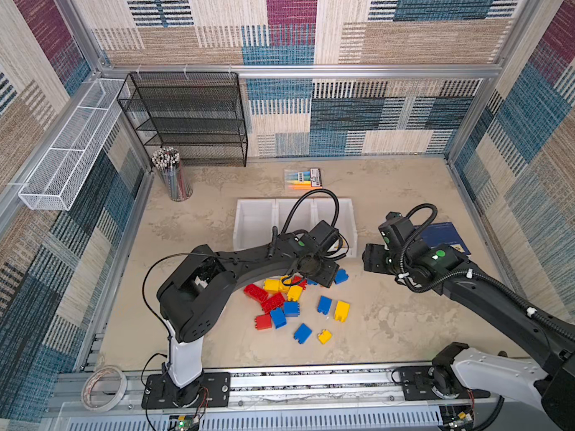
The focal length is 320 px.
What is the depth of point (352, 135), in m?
1.19
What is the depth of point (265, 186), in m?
1.15
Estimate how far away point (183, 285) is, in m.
0.51
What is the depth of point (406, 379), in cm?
75.6
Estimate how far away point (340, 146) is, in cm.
124.0
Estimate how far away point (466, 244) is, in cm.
97.6
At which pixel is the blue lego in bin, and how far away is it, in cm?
(280, 320), 83.2 cm
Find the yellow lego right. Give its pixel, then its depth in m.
(342, 309), 0.843 m
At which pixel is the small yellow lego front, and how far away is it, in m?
(325, 336), 0.818 m
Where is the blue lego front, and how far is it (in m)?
(301, 334), 0.823 m
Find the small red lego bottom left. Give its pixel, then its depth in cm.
(263, 321), 84.7 cm
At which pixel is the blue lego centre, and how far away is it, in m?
(291, 309), 0.851 m
